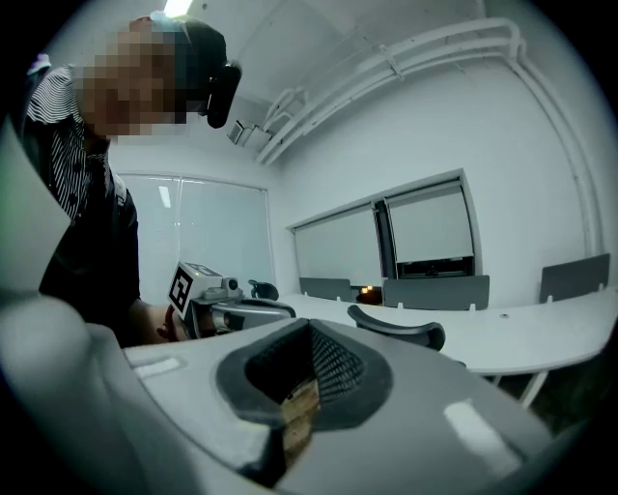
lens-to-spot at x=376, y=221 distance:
1.39 m
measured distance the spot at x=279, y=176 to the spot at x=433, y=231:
2.20 m
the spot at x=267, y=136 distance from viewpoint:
1.75 m
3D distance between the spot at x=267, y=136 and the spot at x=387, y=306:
2.53 m
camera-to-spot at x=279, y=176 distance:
2.21 m
